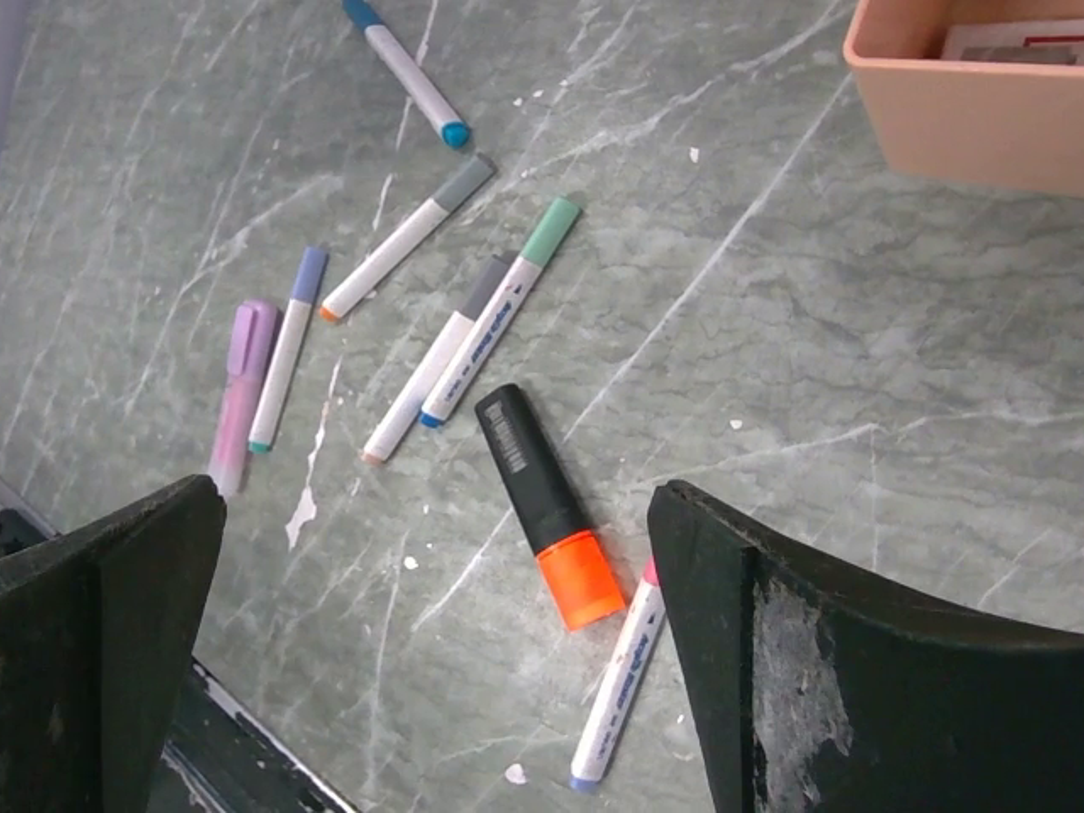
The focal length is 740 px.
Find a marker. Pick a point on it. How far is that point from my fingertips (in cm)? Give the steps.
Where the fingertips would meet: at (433, 495), depth ≈ 14.9 cm
Marker: at (476, 170), depth ≈ 34.6 cm
Ahead = object depth − fingertip depth = 34.6 − 14.9 = 19.7 cm
Right of the fingertips ≈ 1.3 cm
Down from the fingertips ≈ -12.8 cm
Straight-line distance = √(ahead² + right² + down²) = √(19.7² + 1.3² + (-12.8)²) = 23.5 cm
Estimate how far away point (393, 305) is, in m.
0.381
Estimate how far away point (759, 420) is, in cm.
27.1
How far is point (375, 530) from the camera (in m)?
0.380
